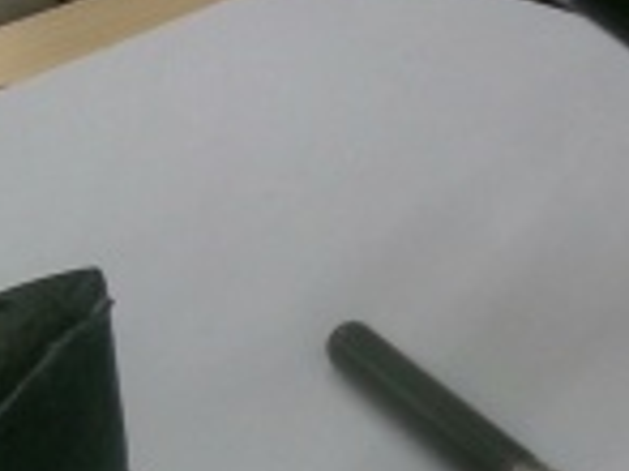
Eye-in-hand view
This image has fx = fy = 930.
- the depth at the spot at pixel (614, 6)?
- About 9.0 centimeters.
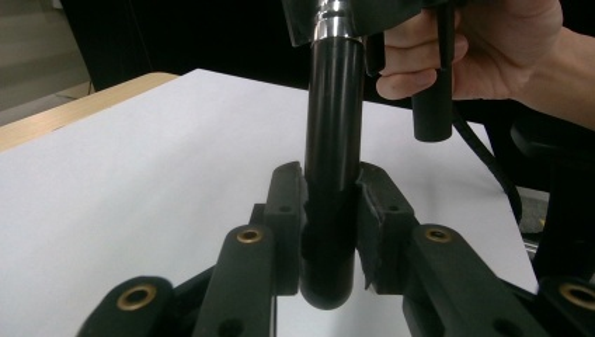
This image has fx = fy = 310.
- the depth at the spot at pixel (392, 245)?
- About 7.3 centimeters.
